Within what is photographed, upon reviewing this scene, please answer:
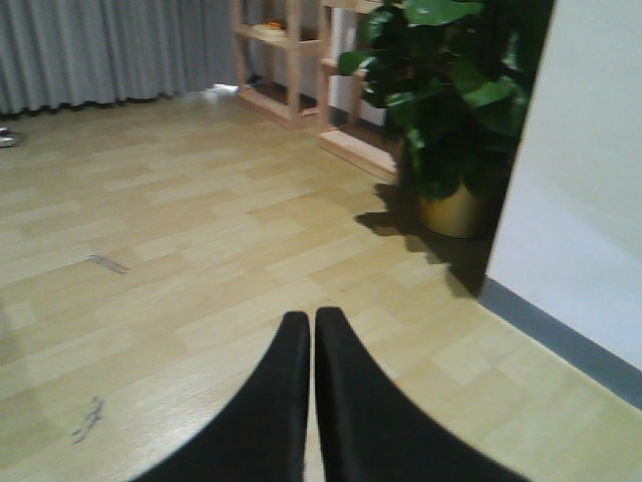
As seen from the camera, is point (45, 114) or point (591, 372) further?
point (45, 114)

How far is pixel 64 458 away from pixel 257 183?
126.6cm

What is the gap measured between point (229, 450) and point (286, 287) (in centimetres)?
140.9

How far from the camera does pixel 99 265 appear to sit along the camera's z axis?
5.692ft

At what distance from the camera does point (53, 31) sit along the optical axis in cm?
290.3

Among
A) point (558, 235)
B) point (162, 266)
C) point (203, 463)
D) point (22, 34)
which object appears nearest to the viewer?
point (203, 463)

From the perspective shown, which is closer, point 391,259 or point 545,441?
point 545,441

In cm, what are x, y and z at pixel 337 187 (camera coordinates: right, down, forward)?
(11.5, -14.2, 211.1)

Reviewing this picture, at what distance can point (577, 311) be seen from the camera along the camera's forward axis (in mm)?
1379

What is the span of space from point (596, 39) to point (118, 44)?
8.264ft

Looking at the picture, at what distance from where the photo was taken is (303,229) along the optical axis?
178.7 centimetres

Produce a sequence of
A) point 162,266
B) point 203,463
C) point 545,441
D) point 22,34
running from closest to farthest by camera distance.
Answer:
point 203,463
point 545,441
point 162,266
point 22,34

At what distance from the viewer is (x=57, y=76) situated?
3005mm

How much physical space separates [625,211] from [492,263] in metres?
0.333

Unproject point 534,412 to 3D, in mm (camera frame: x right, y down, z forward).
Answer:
(571, 489, 1286)

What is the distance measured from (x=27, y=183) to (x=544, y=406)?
2.199m

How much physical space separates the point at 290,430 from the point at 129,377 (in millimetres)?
1366

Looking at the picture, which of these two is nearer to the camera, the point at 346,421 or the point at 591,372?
the point at 346,421

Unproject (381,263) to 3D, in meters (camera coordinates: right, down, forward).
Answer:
(0.230, 0.138, 1.604)

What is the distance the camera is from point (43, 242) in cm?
184.1

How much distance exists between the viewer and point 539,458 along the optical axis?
116.8 centimetres

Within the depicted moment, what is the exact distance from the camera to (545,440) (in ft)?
3.981

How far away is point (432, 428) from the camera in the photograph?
0.262 ft
